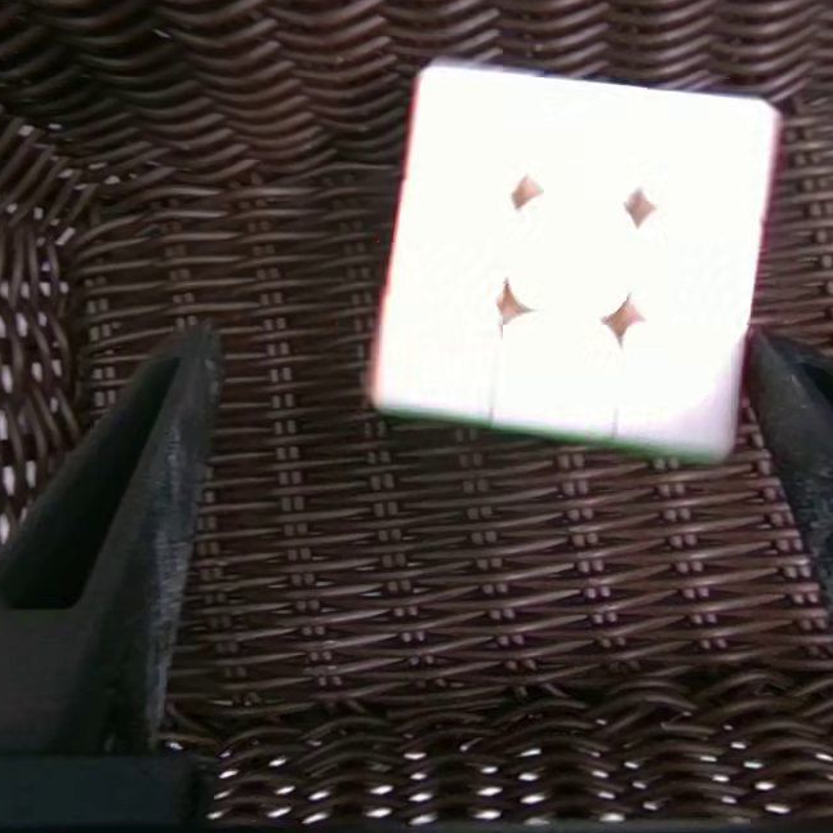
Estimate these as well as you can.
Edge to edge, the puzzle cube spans 6.2 centimetres.
